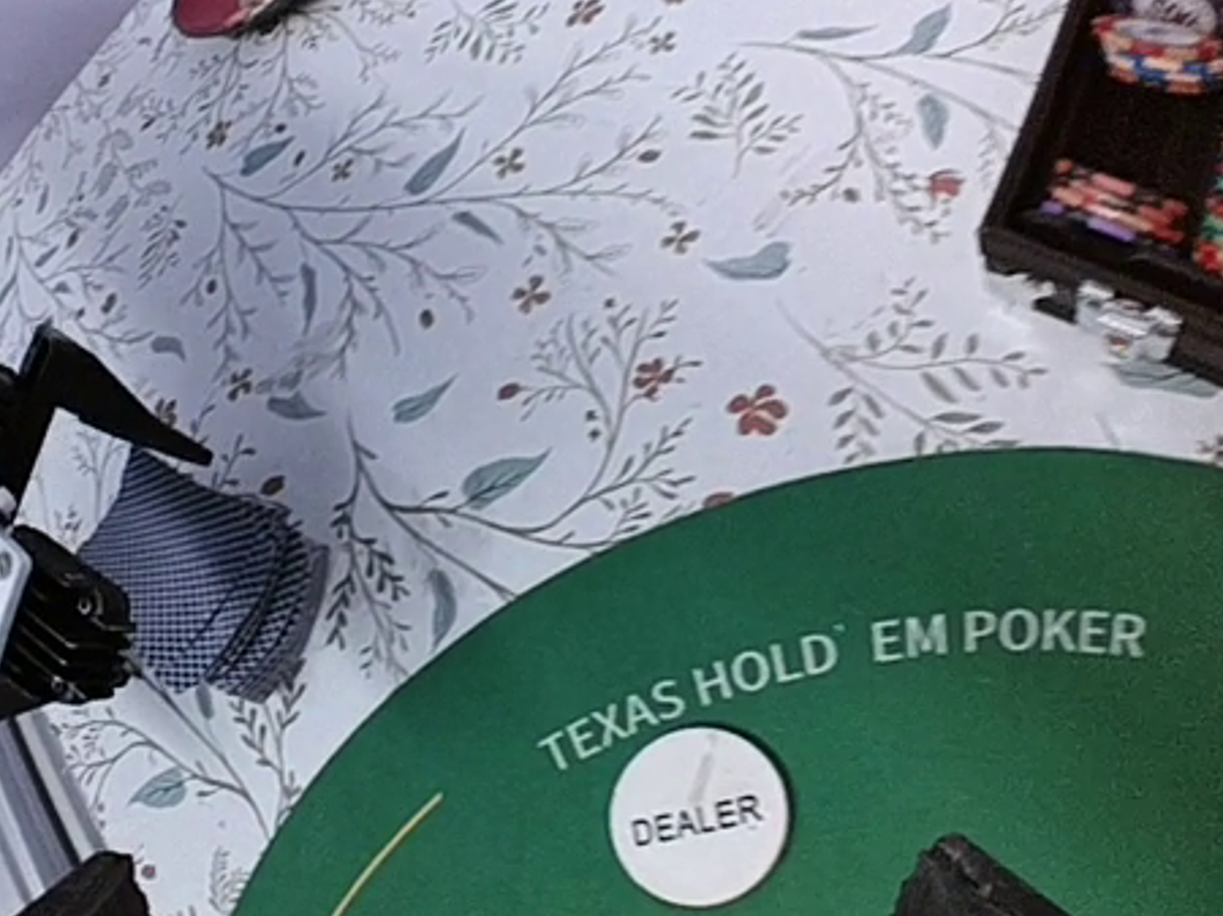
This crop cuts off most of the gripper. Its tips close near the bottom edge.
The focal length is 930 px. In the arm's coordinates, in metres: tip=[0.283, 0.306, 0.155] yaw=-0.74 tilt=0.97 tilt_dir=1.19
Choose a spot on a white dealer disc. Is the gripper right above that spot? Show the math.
White dealer disc: at (702, 800)
Going straight down, the gripper lands at: (791, 853)
Offset right in the image: about -0.021 m
Offset up in the image: about 0.016 m
Image right, in the arm's axes = (cos(yaw), sin(yaw)) = (cos(-0.74), sin(-0.74)) = (0.738, -0.674)
Image up, in the arm's axes = (-sin(yaw), cos(yaw)) = (0.674, 0.738)
Move = offset right * image right + offset up * image up = -0.021 * (0.738, -0.674) + 0.016 * (0.674, 0.738) = (-0.005, 0.026) m
Target = tip + move = (0.283, 0.306) + (-0.005, 0.026) = (0.278, 0.332) m
Distance to move = sqrt((-0.005)^2 + 0.026^2) = 0.026 m
Lined up (within 0.02 m)? 0.026 >= 0.02, so no
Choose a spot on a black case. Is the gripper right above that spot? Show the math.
Black case: at (1153, 139)
Going straight down, the gripper lands at: (791, 853)
Offset right in the image: about 0.139 m
Offset up in the image: about 0.169 m
Image right, in the arm's axes = (cos(yaw), sin(yaw)) = (cos(-0.74), sin(-0.74)) = (0.738, -0.674)
Image up, in the arm's axes = (-sin(yaw), cos(yaw)) = (0.674, 0.738)
Move = offset right * image right + offset up * image up = 0.139 * (0.738, -0.674) + 0.169 * (0.674, 0.738) = (0.216, 0.031) m
Target = tip + move = (0.283, 0.306) + (0.216, 0.031) = (0.499, 0.337) m
Distance to move = sqrt(0.216^2 + 0.031^2) = 0.218 m
Lined up (within 0.02 m)? 0.218 >= 0.02, so no
